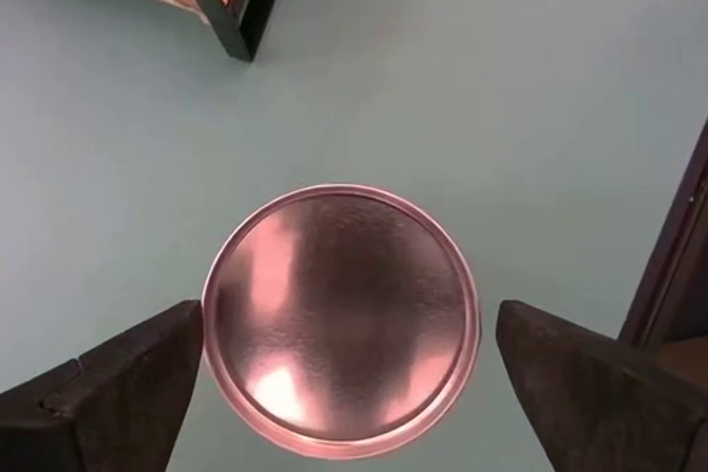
Question: How much up or down, in tool terms, separates the jaws' aim from the silver-lidded can near (341, 313), in cm?
Answer: Nudge it 0.5 centimeters up.

Question: Quick one: lateral offset from the jaws to the silver-lidded can near (341, 313), in cm?
Answer: 0.3 centimeters to the left, more or less.

Question: From this vantage point, how far off is the silver-lidded can near (341, 313), in cm?
Answer: 10.3 centimeters, roughly.

